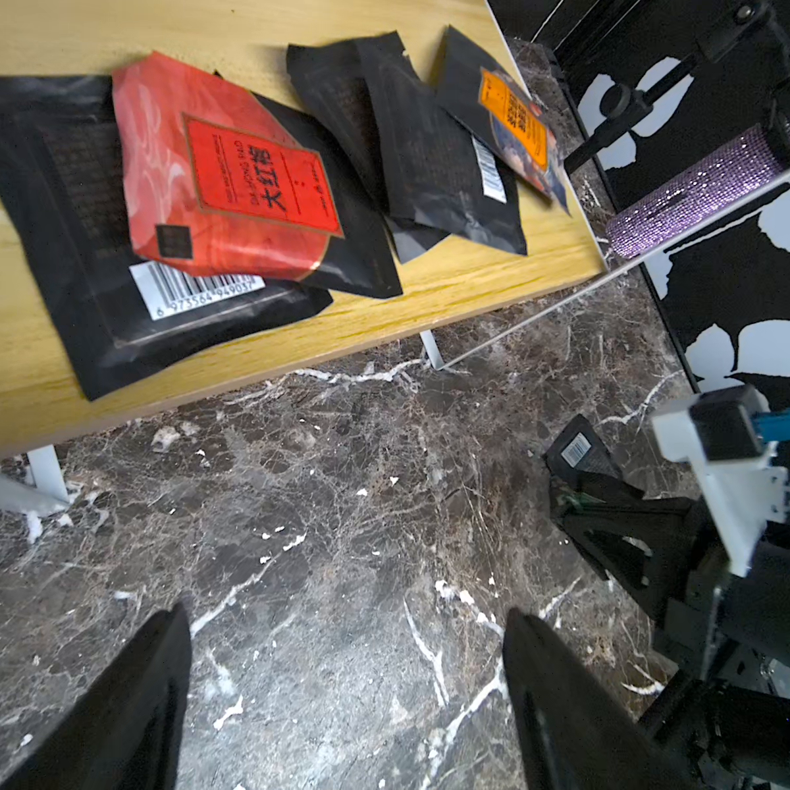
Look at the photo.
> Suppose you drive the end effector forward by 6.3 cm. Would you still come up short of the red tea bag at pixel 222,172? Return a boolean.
true
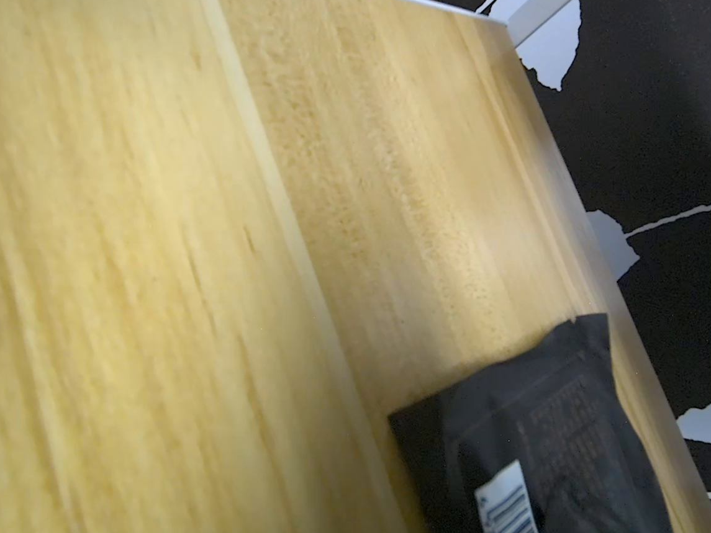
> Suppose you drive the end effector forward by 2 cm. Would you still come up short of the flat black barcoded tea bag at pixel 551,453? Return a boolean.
false
